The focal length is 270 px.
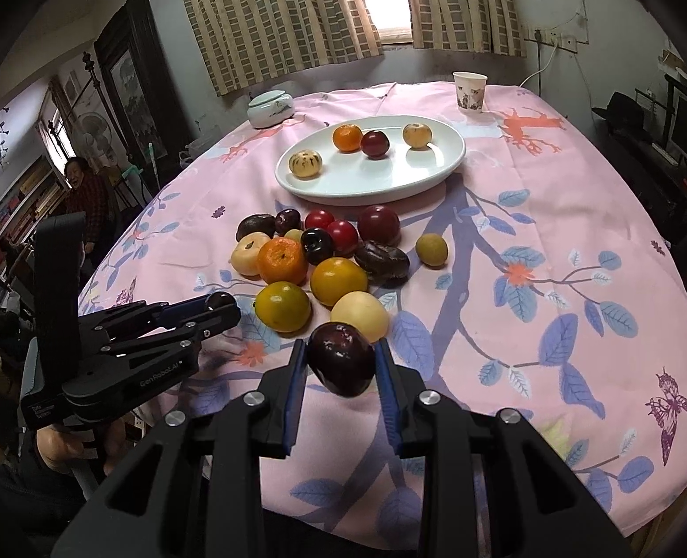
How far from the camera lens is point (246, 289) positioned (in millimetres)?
248

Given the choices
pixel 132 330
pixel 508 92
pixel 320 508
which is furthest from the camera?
pixel 508 92

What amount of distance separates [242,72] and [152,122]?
2.361 feet

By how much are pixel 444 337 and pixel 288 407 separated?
135 mm

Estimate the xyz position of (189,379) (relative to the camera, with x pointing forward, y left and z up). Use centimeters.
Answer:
(16.7, 11.4, -7.4)

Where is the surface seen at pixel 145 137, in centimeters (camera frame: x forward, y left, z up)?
(128.2, 134.2, 95.9)

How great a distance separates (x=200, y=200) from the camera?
1.394ft

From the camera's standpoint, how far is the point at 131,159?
1.435 m

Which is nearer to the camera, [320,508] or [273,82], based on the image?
[320,508]

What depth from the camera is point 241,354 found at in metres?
0.201

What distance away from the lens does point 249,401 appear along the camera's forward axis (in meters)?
0.072

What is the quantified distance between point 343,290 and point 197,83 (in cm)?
179.3

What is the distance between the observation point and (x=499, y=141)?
32.7 cm

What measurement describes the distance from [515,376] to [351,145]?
36.0 centimetres

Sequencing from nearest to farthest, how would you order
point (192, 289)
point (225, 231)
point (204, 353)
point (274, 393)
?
point (274, 393)
point (204, 353)
point (192, 289)
point (225, 231)

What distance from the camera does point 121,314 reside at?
15.6 cm

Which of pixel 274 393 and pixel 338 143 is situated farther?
pixel 338 143

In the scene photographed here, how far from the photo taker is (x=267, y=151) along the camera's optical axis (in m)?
0.488

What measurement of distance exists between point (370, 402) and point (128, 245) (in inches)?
20.60

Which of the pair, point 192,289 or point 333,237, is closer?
point 333,237

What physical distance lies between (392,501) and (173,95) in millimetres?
2019

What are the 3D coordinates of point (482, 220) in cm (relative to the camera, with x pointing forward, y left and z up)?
(24.0, -13.8, 5.8)

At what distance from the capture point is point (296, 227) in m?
0.275
